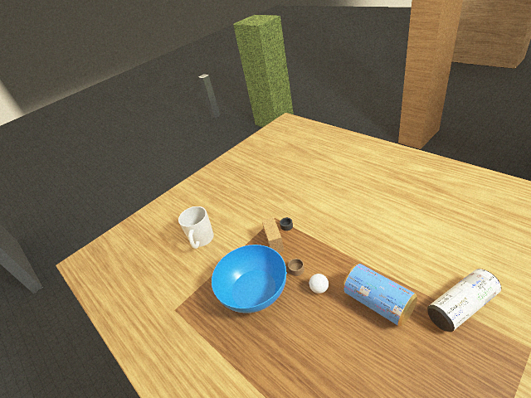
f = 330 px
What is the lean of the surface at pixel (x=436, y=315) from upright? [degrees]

about 1 degree

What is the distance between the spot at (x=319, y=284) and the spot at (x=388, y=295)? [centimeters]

about 13.6 cm

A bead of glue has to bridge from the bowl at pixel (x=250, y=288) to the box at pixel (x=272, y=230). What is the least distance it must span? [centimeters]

about 2.2 cm

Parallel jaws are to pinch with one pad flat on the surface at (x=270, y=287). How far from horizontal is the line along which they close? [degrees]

about 89 degrees

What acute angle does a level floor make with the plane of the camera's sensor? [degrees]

about 50 degrees

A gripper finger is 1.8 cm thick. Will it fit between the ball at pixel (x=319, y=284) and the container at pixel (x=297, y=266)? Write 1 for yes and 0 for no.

1

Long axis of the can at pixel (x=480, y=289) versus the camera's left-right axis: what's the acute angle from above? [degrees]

about 31 degrees

